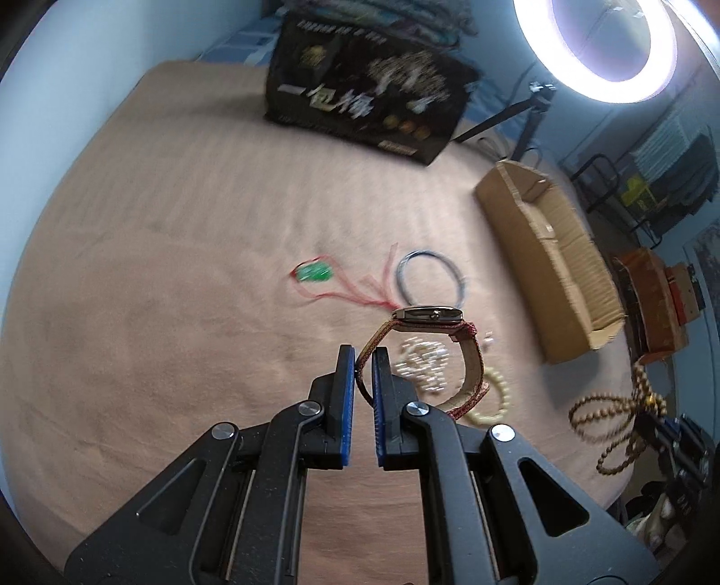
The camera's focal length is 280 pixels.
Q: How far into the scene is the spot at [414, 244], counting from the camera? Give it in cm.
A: About 26.6 cm from the camera.
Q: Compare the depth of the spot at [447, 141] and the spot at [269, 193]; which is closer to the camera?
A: The spot at [269, 193], it seems.
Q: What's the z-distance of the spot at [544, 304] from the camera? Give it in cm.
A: Looks like 25.4 cm.
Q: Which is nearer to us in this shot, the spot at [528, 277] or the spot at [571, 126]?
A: The spot at [528, 277], by the look of it.
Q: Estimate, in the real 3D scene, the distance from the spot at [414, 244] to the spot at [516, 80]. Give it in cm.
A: I'd say 172.9 cm.
